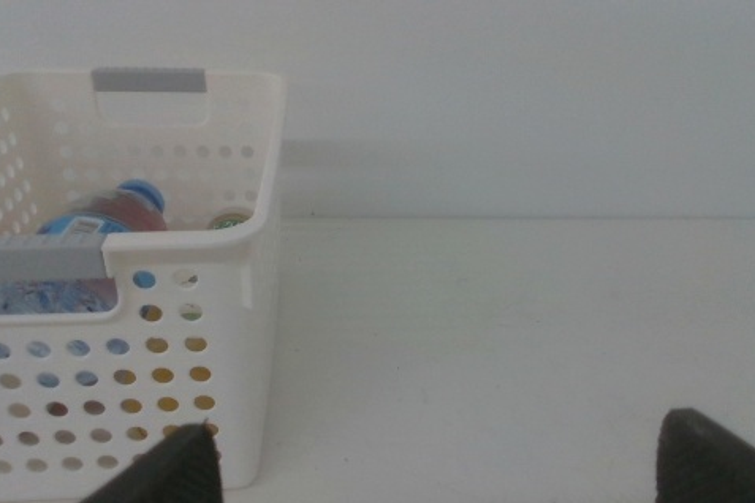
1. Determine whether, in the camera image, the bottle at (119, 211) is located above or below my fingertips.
Above.
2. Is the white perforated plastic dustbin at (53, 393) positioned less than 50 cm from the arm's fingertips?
Yes.
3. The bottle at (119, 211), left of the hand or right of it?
left
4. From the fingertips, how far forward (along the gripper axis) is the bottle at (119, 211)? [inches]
10.8
